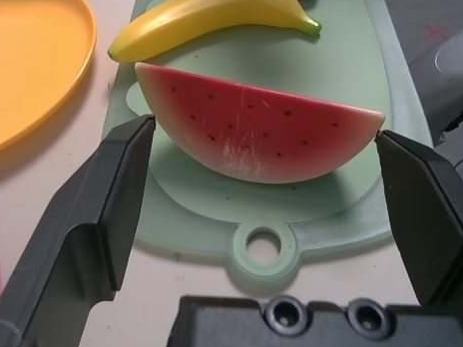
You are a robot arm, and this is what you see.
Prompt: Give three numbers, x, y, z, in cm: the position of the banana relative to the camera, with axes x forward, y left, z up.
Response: [27.9, 0.7, 7.9]

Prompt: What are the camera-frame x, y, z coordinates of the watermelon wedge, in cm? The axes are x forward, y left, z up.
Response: [19.8, -1.2, -0.9]

